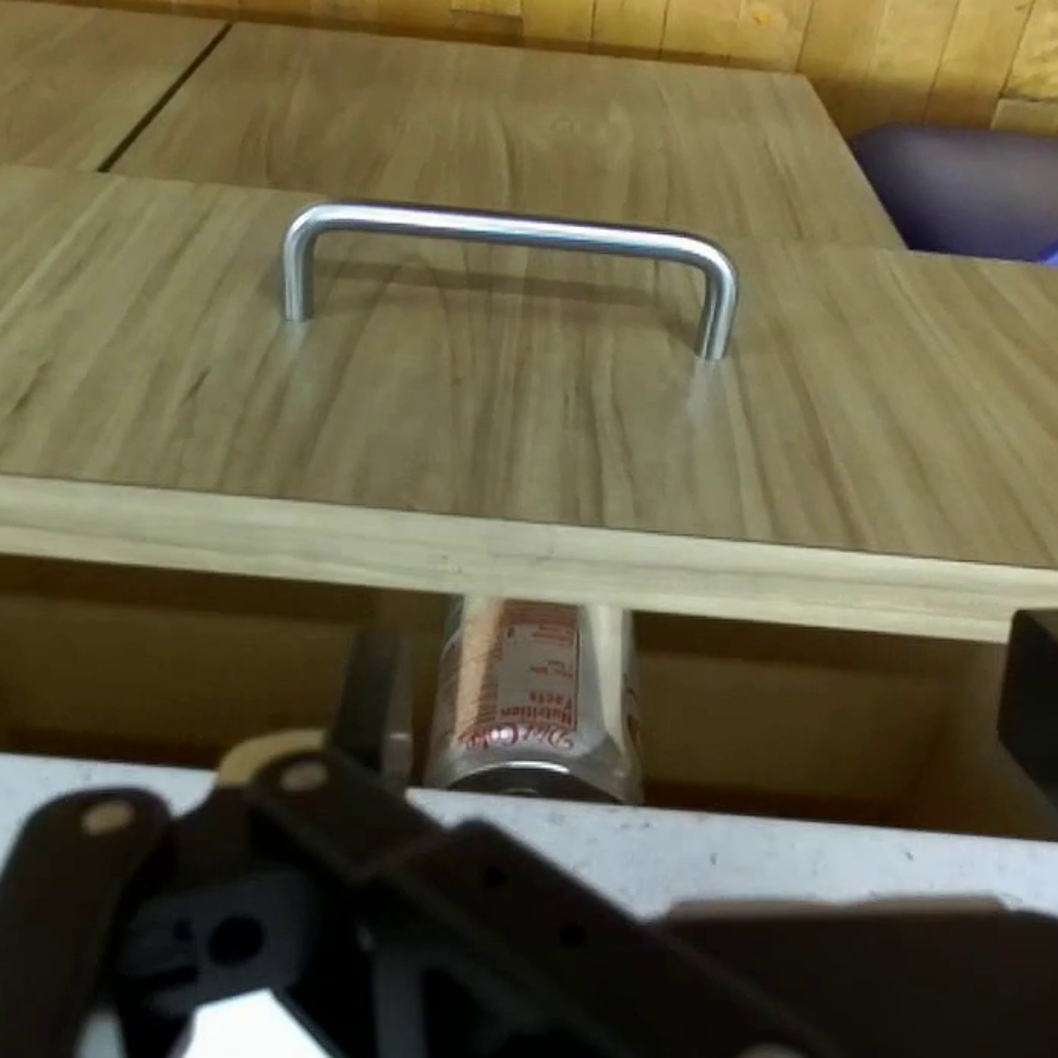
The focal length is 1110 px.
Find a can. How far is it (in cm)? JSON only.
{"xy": [530, 736], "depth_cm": 27.4}
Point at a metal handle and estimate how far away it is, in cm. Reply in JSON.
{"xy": [436, 223], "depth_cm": 27.2}
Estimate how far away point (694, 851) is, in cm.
24.3
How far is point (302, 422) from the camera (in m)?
0.250
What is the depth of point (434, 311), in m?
0.294
